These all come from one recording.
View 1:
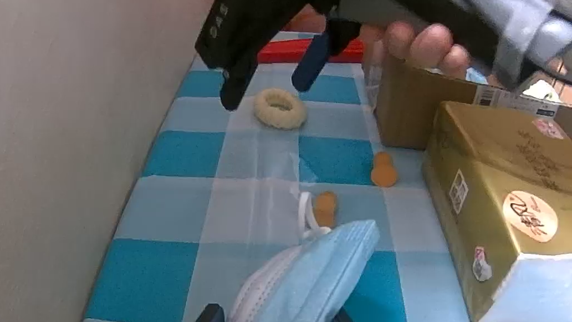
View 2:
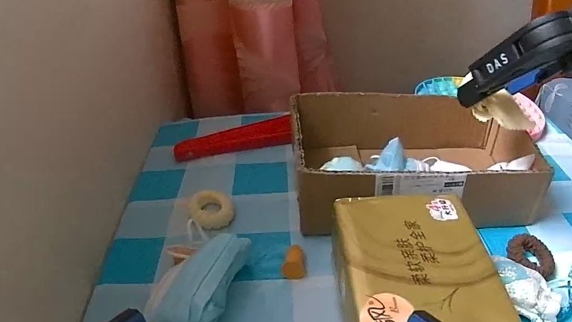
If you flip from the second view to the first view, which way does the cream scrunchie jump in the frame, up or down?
Up.
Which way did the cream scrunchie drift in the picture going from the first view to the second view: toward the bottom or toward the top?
Toward the bottom.
